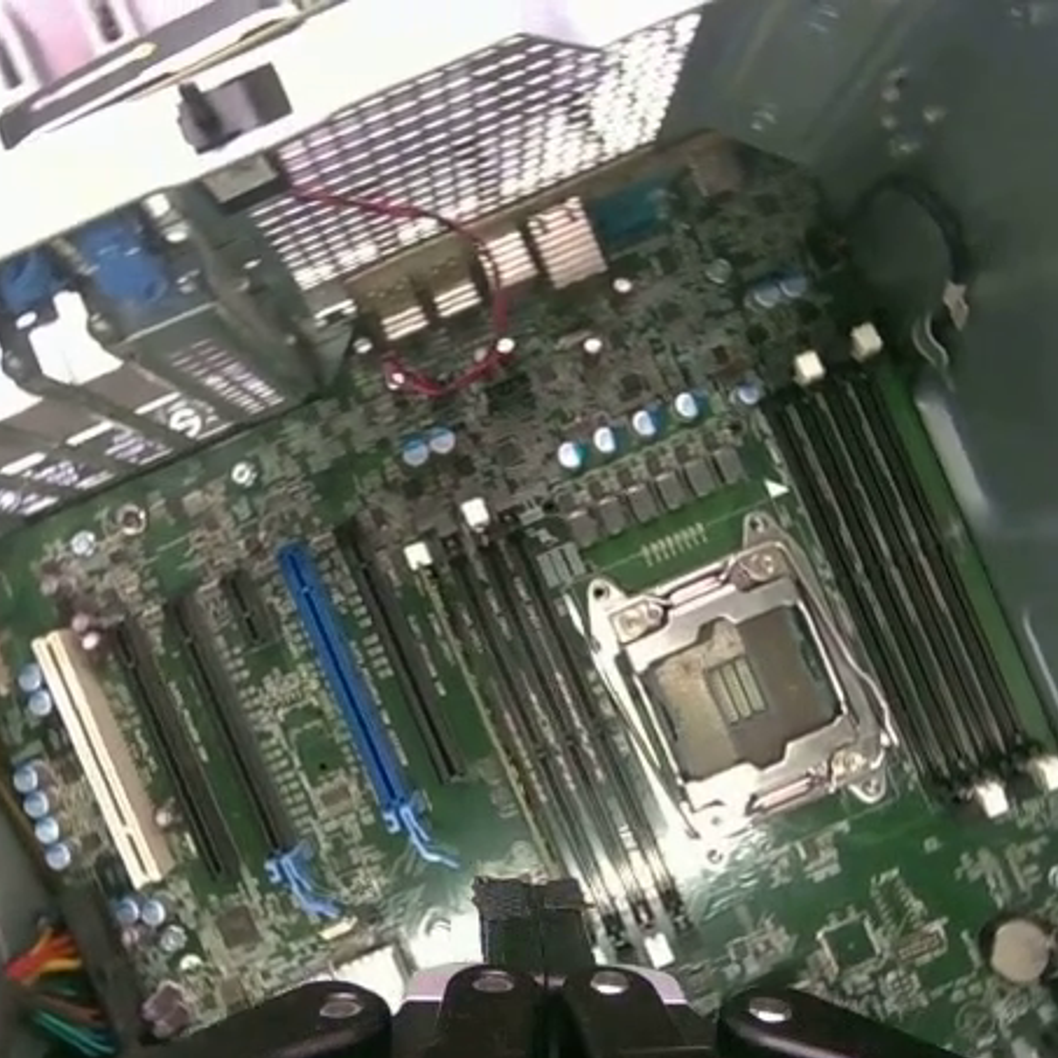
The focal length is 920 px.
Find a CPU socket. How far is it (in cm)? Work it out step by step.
Position in the image: (739, 683)
Edge pixels: (708, 567), (770, 811)
Apparent size = √((770 - 708)² + (811 - 567)²) = 252 px
Actual size ≈ 8.2 cm
Depth = focal length × actual size / apparent size = 920 × 8.2 / 252 = 29.9 cm
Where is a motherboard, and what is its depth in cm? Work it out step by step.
Position in the image: (624, 617)
Edge pixels: (118, 951), (969, 544)
Apparent size = √((969 - 118)² + (951 - 544)²) = 943 px
Actual size ≈ 30.9 cm
Depth = focal length × actual size / apparent size = 920 × 30.9 / 943 = 30.1 cm
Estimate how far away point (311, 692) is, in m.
0.30
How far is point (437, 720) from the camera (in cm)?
29.8
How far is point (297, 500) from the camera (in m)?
0.30
